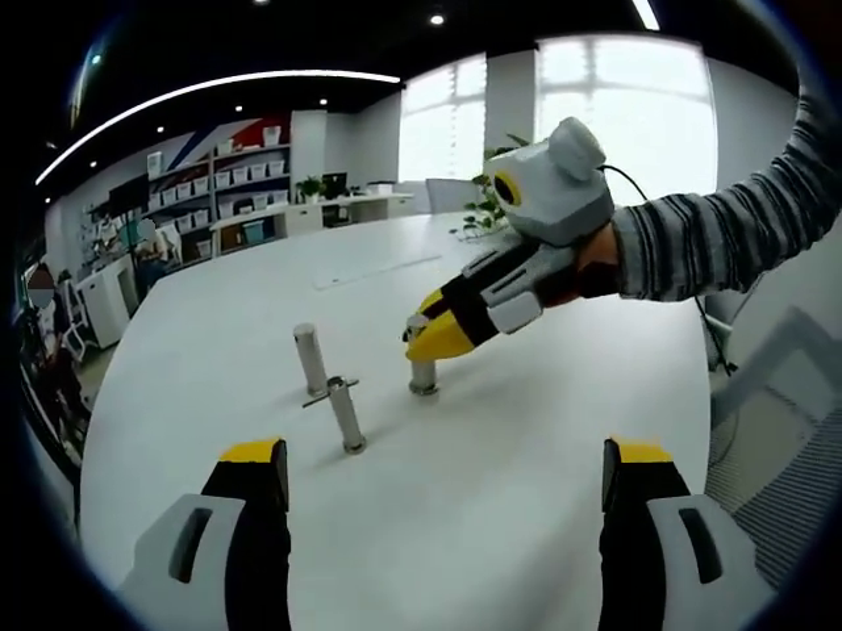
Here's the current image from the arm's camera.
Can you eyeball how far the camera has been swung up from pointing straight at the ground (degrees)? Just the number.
62
